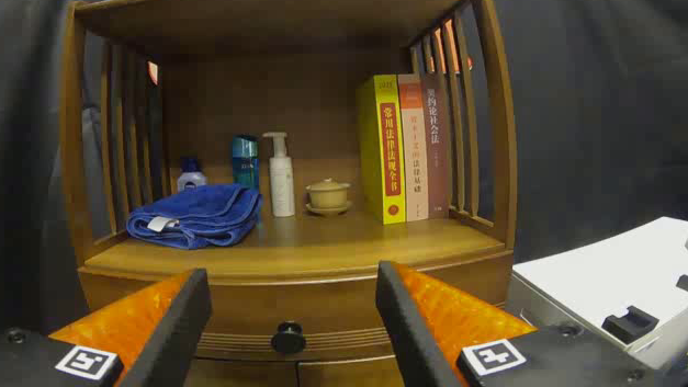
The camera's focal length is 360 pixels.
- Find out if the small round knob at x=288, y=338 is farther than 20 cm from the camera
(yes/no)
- Yes
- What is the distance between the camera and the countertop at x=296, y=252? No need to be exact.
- Approx. 50 cm
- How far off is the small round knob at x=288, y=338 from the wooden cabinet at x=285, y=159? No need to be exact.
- Approx. 43 cm
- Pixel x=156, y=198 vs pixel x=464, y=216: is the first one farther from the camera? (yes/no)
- Yes
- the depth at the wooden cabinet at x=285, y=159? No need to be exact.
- Approx. 71 cm
